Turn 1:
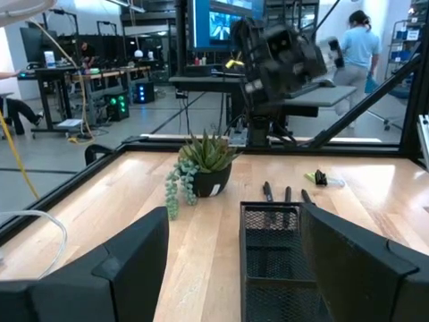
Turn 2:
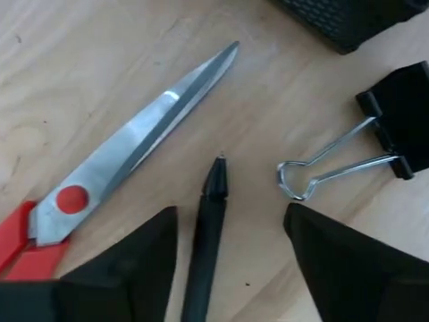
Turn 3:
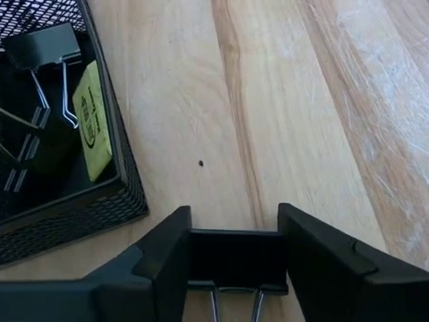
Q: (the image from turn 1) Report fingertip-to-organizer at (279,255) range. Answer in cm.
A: 29.3 cm
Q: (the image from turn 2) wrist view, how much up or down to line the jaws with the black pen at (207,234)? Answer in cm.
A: 0.2 cm down
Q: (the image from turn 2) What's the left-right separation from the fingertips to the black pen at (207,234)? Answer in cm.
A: 0.9 cm left
